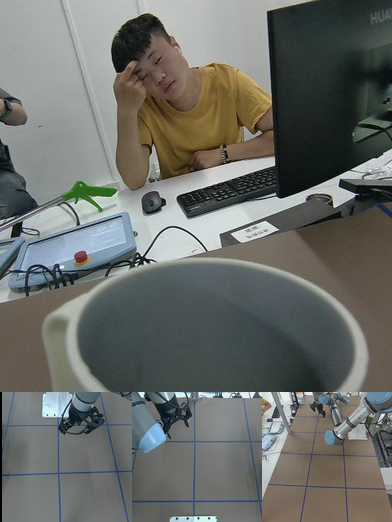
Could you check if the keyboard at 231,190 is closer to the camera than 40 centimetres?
no
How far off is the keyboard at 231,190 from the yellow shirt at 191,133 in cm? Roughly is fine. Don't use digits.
thirty-five centimetres
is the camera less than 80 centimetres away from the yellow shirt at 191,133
no
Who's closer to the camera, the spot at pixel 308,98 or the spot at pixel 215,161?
the spot at pixel 308,98
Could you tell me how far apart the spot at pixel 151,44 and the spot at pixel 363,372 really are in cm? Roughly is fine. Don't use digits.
one hundred twelve centimetres
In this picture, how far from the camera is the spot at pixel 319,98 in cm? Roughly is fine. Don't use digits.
sixty-six centimetres
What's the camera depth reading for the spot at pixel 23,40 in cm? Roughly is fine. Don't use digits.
two hundred thirteen centimetres
